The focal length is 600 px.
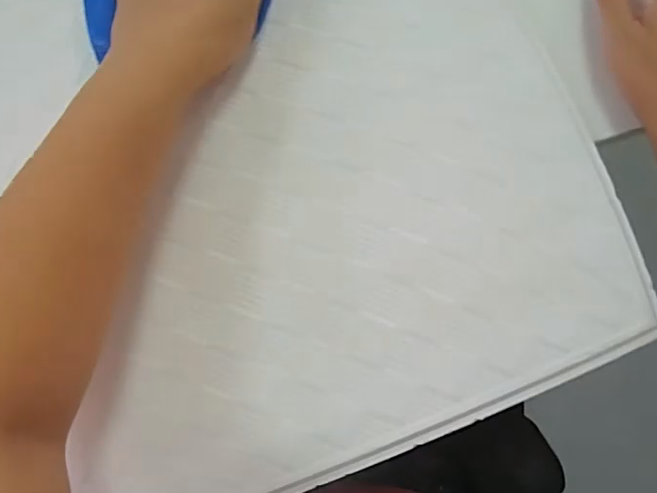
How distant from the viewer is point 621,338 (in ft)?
0.924

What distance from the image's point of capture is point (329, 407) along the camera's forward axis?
0.963 feet

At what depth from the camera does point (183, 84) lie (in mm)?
270

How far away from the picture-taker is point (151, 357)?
0.303 meters

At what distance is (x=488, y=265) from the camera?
296 mm

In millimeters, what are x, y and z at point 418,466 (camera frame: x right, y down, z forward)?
(71, 169, 436)

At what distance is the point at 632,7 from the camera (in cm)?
27.7

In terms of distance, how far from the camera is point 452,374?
29.1 cm

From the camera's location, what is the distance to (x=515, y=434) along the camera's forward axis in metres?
0.490

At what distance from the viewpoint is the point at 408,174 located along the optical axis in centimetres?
30.4
